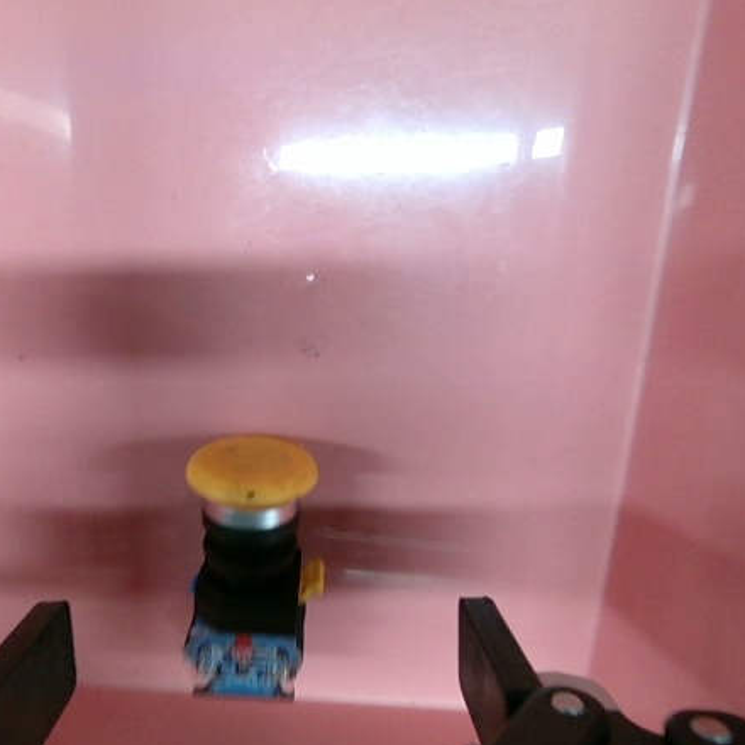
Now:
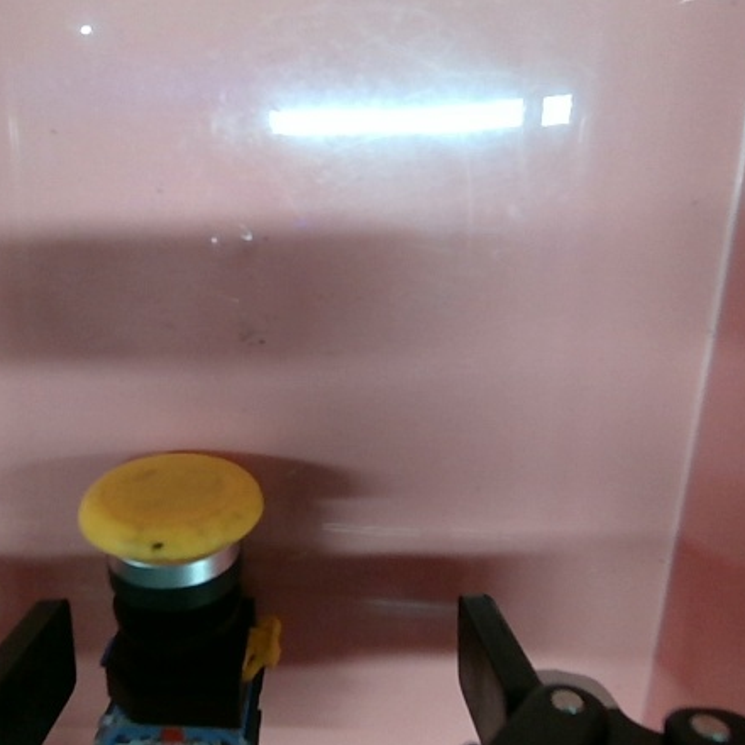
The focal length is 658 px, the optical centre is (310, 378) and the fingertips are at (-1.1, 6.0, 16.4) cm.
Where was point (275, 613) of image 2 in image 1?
[320, 556]
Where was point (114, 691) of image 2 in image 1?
[199, 609]
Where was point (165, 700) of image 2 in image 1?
[240, 613]
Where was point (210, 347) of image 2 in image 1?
[277, 355]
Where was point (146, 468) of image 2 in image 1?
[230, 444]
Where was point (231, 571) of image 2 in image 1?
[292, 522]
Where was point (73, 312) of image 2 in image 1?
[174, 327]
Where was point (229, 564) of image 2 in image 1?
[292, 516]
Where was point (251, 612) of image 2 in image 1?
[299, 558]
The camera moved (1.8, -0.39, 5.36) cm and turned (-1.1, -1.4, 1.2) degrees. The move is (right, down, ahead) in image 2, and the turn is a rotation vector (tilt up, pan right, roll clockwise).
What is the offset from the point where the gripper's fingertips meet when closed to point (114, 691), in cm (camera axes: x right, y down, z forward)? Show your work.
In image 1: (199, 609)
Lens distortion: small
Without the rotation = (199, 609) rotated by (1.1, 1.4, -1.2) degrees = (221, 596)
Parallax in x = 221 - 114 = 107 px
Pixels from centre = 221 - 310 = -89 px
Depth = (focal length * move right - pixels from centre * move ahead) / parallax = (658 * 1.8 - (-89) * 5.36) / 107 = (1184.4 - (-477.04)) / 107 = 1661.44 / 107 = 15.5 cm
Right of the camera ≈ -4.7 cm
Down from the camera ≈ 7.5 cm
Offset = (right, down, depth) - fingertips = (-4.7, 7.5, 15.5) - (-1.1, 6.0, 16.4) = (-3.6, 1.5, -0.9) cm
Between the fingers? maybe
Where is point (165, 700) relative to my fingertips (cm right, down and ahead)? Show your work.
In image 1: (240, 613)
Lens distortion: small
Without the rotation = (240, 613) rotated by (1.1, 1.4, -1.2) degrees = (261, 600)
Parallax in y = 600 - 700 = -100 px
Pixels from centre = 600 - 378 = 222 px
Depth = (focal length * move down - pixels from centre * move ahead) / parallax = (658 * (-0.39) - 222 * 5.36) / (-100) = (-256.62 - 1189.92) / (-100) = -1446.54 / (-100) = 14.5 cm
Right of the camera = (x - centre x) * depth / focal length = (165 - 310) * 14.5 / 658 = -3.2 cm
Down from the camera = (y - centre y) * depth / focal length = (700 - 378) * 14.5 / 658 = 7.1 cm
Offset = (right, down, depth) - fingertips = (-3.2, 7.1, 14.5) - (-1.1, 6.0, 16.4) = (-2.1, 1.1, -1.9) cm
Between the fingers? maybe
